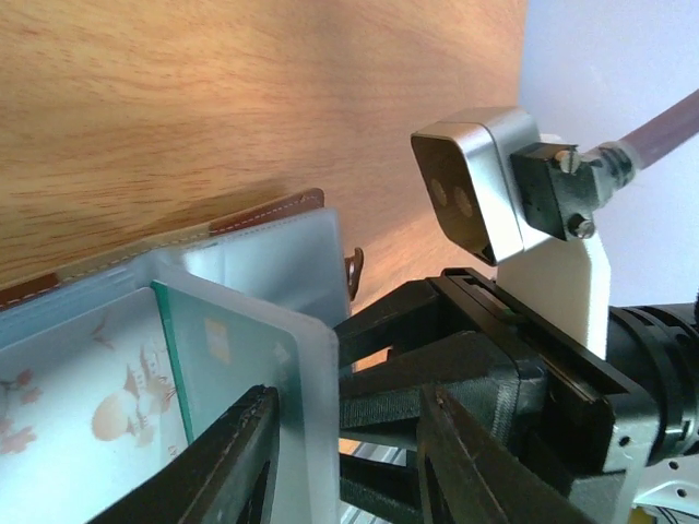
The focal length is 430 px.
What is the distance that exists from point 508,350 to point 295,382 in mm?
64

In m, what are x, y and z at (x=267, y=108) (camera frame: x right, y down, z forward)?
(-0.028, -0.054, 0.153)

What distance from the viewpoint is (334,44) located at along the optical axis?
0.184 m

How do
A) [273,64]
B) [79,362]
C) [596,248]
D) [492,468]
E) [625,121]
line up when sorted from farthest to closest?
[625,121], [273,64], [596,248], [79,362], [492,468]

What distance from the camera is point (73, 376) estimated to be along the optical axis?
0.315 ft

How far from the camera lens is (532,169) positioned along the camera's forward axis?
0.107m

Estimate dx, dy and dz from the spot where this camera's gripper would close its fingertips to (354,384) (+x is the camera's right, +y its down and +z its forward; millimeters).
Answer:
(2, 2, 24)

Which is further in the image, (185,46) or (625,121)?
(625,121)

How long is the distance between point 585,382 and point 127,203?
0.423ft

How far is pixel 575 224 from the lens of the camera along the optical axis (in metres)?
0.106

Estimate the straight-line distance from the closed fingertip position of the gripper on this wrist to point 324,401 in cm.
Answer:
1.2

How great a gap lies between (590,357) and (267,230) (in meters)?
0.101

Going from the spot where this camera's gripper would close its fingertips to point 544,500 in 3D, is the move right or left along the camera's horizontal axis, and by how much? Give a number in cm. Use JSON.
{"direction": "right", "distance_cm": 2.4}

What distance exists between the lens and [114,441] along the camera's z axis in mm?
107

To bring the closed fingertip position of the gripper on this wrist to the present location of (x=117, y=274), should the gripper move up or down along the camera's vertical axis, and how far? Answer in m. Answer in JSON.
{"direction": "up", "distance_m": 0.030}

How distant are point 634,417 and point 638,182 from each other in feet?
1.863

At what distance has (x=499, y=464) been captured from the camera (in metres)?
0.061

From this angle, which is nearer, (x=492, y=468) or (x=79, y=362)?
(x=492, y=468)

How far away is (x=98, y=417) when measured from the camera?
0.103 meters

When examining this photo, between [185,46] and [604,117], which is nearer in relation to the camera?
[185,46]

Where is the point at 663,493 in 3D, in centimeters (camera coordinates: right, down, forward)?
(23.2, 17.2, 31.0)

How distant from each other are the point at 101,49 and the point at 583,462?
0.508 feet

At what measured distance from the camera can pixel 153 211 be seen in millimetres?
119

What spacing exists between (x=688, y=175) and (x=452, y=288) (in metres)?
0.545

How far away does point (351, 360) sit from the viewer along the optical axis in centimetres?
15.1

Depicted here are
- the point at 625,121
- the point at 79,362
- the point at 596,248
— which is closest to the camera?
the point at 79,362

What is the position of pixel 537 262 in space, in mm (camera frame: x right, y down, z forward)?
(62, 1, 137)
